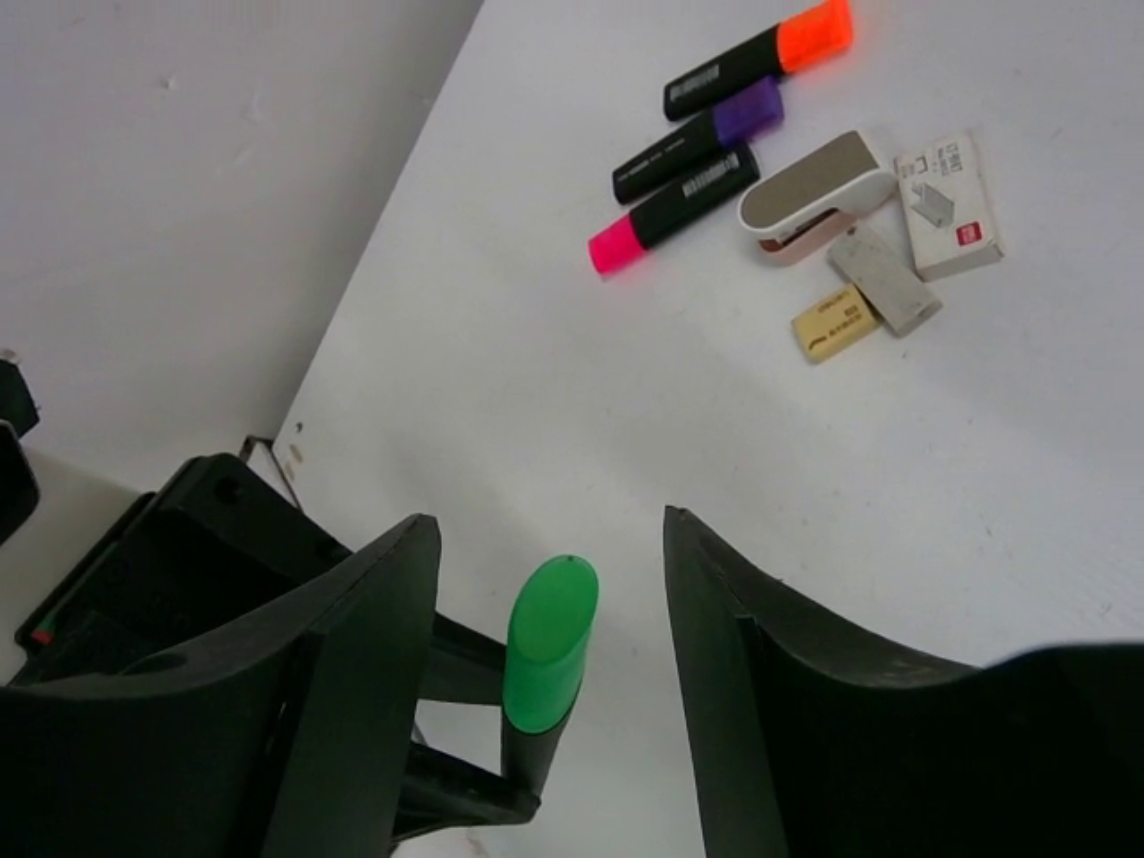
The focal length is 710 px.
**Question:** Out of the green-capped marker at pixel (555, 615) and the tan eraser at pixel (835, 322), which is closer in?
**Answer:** green-capped marker

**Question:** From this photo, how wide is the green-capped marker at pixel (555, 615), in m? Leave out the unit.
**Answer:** 0.016

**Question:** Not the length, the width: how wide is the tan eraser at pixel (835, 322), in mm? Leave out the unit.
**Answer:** 32

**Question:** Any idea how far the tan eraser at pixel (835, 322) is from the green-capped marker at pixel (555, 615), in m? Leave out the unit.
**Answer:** 0.224

